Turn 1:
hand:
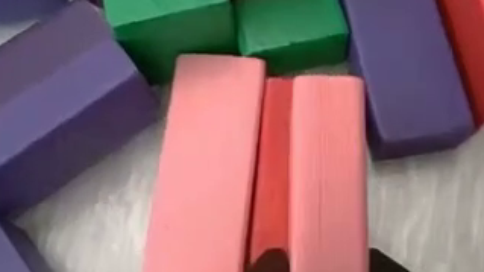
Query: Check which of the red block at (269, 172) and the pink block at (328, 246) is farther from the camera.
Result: red block
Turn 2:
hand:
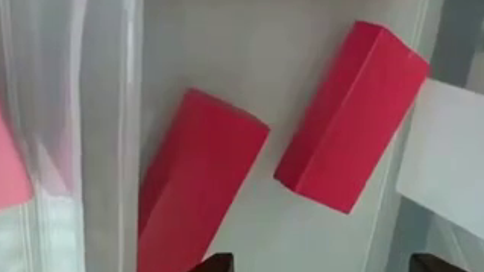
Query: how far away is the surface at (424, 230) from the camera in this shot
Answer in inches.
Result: 8.4
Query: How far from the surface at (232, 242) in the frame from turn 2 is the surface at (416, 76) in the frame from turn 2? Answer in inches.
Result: 3.6
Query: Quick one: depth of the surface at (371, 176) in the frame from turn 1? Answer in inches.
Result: 5.2
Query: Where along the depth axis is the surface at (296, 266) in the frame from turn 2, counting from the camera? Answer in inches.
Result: 8.1
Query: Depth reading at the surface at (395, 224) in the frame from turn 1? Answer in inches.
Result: 5.0
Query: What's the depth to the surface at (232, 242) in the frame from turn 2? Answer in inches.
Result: 7.4
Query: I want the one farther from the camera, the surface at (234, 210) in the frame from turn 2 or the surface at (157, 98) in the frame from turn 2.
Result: surface at (234, 210) in the frame from turn 2
